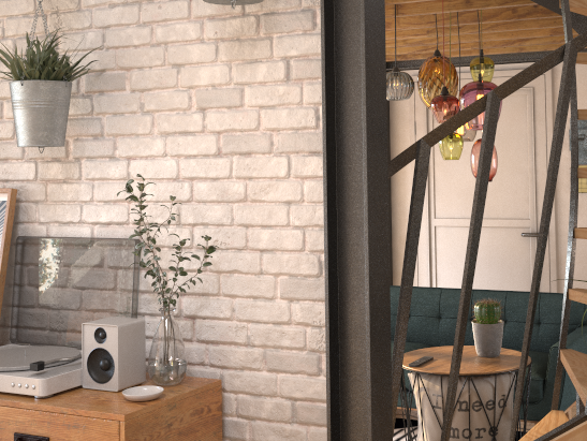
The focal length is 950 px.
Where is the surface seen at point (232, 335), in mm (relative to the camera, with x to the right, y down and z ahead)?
(-180, 342, 2952)

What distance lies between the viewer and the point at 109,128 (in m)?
3.16

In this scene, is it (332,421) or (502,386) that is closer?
(332,421)

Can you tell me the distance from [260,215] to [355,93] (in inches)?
19.3

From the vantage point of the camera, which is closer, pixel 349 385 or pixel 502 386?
pixel 349 385

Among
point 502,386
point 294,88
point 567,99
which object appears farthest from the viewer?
point 502,386

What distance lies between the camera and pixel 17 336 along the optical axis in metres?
3.36

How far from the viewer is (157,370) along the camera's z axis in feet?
9.38

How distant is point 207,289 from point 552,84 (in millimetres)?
4819

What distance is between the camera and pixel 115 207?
316 cm

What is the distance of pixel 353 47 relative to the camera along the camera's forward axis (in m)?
2.63

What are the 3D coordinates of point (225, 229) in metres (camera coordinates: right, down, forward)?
(-0.20, 0.02, 2.94)

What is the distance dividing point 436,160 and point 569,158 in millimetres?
1094

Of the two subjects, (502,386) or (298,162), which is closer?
(298,162)

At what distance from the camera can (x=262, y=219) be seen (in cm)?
287

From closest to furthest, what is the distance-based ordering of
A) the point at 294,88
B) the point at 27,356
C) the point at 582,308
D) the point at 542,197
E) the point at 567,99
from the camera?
the point at 567,99 < the point at 294,88 < the point at 27,356 < the point at 582,308 < the point at 542,197

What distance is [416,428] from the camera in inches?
229

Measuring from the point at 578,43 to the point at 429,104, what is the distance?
238 centimetres

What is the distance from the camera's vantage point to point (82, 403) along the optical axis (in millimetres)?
2718

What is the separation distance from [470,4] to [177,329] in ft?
8.64

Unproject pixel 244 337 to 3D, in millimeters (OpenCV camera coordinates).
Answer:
(-144, 347, 2931)

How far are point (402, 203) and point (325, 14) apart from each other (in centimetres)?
527

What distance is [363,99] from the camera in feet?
8.43
